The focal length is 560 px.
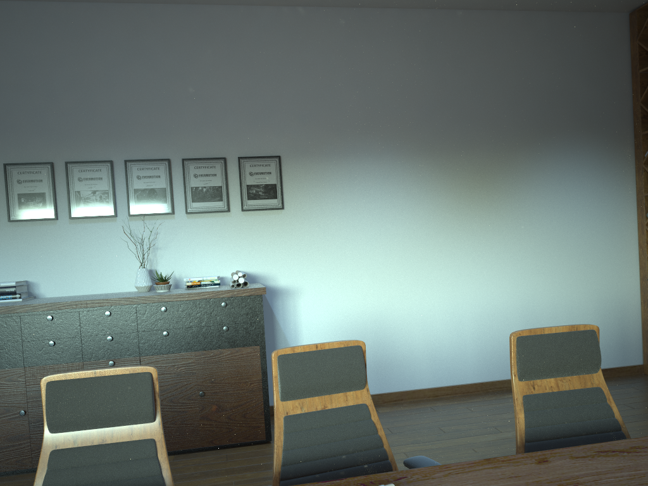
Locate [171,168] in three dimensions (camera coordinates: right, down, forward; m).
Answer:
(-1.34, -0.89, 4.92)

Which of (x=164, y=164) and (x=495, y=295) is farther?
(x=495, y=295)

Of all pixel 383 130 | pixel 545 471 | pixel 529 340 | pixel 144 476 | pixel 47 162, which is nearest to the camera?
pixel 545 471

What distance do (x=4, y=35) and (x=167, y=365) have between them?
307 centimetres

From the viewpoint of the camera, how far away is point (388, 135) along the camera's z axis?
17.3 feet

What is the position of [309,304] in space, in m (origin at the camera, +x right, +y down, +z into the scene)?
(-0.14, 0.32, 5.18)

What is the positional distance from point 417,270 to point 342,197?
3.31 feet

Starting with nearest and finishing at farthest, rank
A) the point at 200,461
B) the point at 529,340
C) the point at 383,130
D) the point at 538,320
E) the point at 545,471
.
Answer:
1. the point at 545,471
2. the point at 529,340
3. the point at 200,461
4. the point at 383,130
5. the point at 538,320

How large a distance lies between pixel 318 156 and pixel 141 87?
1653 mm

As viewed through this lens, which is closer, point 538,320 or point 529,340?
point 529,340

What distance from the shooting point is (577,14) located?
5.61 meters

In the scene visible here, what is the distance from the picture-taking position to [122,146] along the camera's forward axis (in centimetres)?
484

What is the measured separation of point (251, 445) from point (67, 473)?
2.59m

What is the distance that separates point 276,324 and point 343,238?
1017 mm

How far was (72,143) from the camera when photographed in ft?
15.6

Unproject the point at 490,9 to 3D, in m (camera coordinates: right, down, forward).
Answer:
(1.61, -2.51, 5.42)

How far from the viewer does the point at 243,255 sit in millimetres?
5056

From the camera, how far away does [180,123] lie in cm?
493

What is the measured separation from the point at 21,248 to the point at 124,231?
897 millimetres

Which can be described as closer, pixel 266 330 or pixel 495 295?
pixel 266 330

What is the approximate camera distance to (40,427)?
4.09 m

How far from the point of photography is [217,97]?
4981 millimetres

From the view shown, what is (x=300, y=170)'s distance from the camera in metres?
5.14
